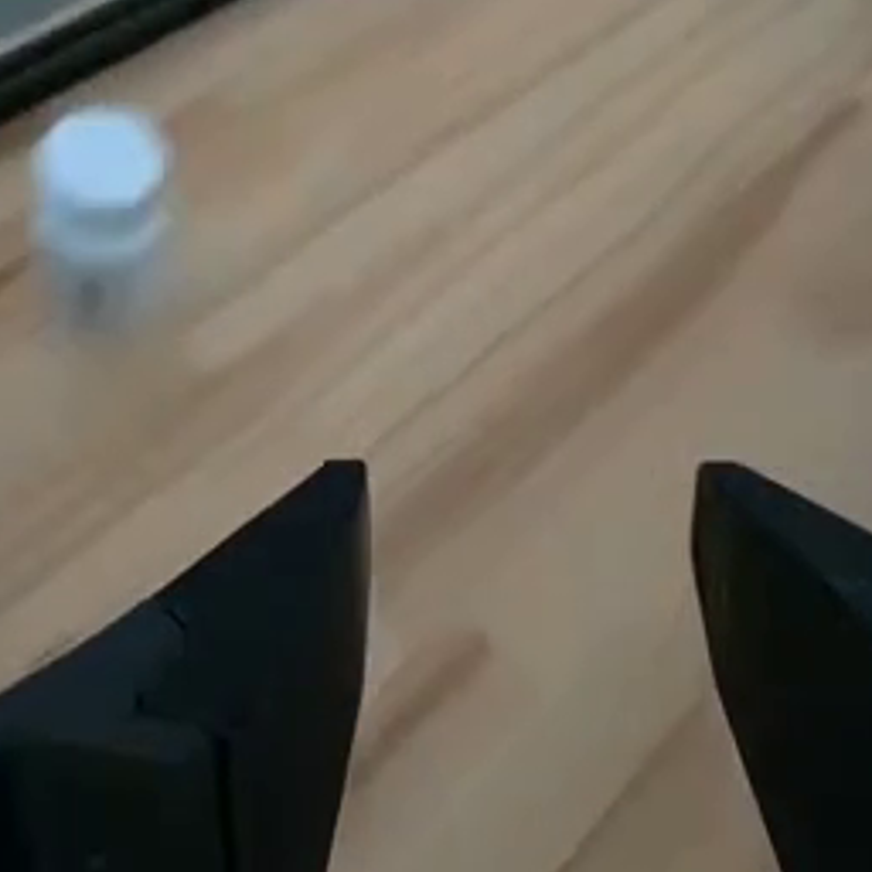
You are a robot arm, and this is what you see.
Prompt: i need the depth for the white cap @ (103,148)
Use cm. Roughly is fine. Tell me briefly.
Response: Relative to the camera, the white cap @ (103,148) sits at a depth of 40 cm.

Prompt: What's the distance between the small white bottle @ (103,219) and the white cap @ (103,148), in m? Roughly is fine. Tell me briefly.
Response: Between the small white bottle @ (103,219) and the white cap @ (103,148), the distance is 0.03 m.

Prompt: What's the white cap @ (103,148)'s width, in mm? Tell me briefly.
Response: The real-world width of the white cap @ (103,148) is close to 46 mm.

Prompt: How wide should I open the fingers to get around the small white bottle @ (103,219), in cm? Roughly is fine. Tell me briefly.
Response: Side to side, the width of the small white bottle @ (103,219) is about 5 cm.

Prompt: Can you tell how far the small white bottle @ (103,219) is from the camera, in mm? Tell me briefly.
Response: The small white bottle @ (103,219) is at a depth of 391 mm.

